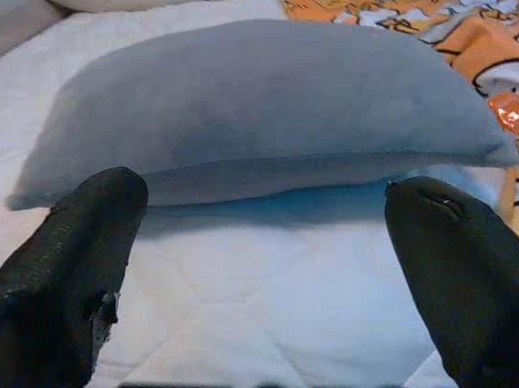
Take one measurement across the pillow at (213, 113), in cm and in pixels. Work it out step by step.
Actual span ≈ 37.9 cm
Edge pixels: (40, 135), (465, 82)
Apparent span = √((465 − 40)² + (135 − 82)²) = 428 px
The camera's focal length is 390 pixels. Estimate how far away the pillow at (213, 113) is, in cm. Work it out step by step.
Depth = focal length × actual span / apparent span = 390 × 37.9 / 428 = 34.5 cm
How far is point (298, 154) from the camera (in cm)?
31.9
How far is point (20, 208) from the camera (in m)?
0.338
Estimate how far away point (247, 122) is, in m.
0.313
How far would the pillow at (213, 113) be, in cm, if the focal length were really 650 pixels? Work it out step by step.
Depth = focal length × actual span / apparent span = 650 × 37.9 / 428 = 57.6 cm
